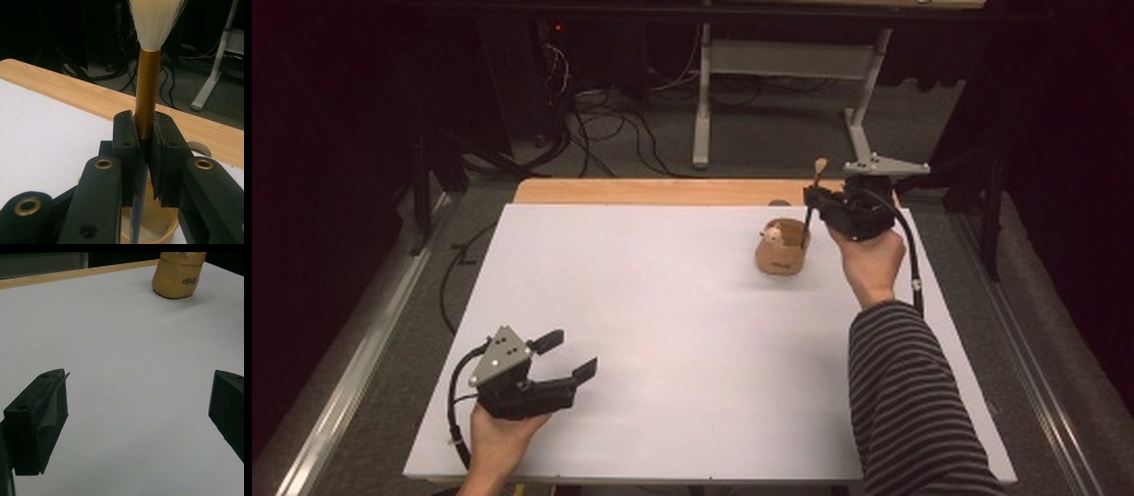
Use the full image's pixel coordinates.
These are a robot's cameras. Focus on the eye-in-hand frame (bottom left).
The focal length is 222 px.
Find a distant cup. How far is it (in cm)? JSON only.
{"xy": [178, 278], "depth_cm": 37.8}
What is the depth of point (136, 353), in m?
0.28
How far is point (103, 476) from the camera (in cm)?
15.9
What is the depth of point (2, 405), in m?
0.20
